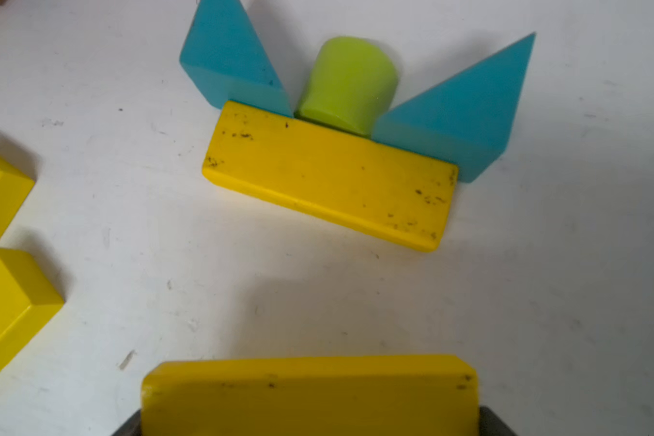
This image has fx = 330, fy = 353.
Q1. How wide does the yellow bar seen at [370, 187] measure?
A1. about 3.0 centimetres

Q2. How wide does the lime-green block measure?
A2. about 3.2 centimetres

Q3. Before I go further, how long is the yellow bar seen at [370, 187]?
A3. about 8.9 centimetres

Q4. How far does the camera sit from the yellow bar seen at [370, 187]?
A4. about 11.6 centimetres

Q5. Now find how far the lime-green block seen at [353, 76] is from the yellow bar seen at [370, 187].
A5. about 4.0 centimetres

